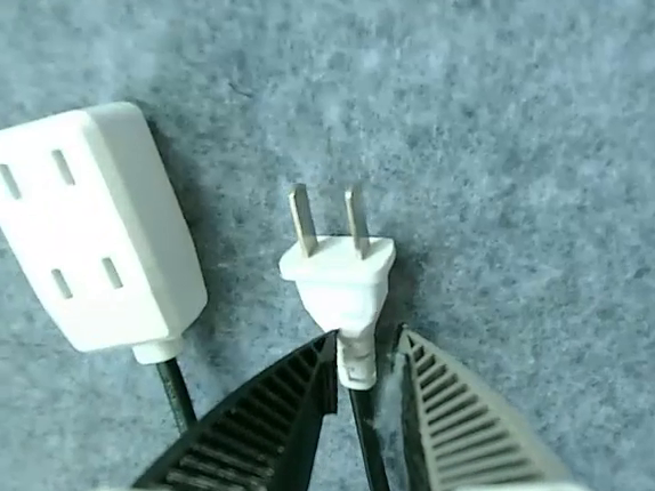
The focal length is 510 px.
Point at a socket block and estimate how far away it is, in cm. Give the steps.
Position in the image: (96, 228)
Edge pixels: (51, 117), (147, 364)
Size in the image = sqrt((147 - 51)^2 + (364 - 117)^2) = 265 px
True size ≈ 5.5 cm
Depth = focal length * true size / size in the image = 510 * 5.5 / 265 = 10.6 cm
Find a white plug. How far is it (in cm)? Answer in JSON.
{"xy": [338, 267], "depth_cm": 10.9}
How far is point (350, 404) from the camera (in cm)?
13.5
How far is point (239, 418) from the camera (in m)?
0.097
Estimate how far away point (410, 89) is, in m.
0.105
